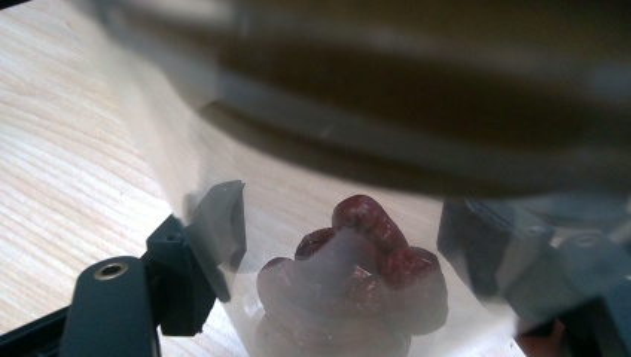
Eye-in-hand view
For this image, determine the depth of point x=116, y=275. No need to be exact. 6 cm
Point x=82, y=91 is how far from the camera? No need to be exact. 25 cm
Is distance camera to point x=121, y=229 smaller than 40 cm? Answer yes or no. Yes
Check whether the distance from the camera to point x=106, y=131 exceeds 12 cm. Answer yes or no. Yes
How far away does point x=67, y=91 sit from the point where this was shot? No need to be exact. 25 cm
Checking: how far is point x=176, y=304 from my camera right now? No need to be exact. 7 cm
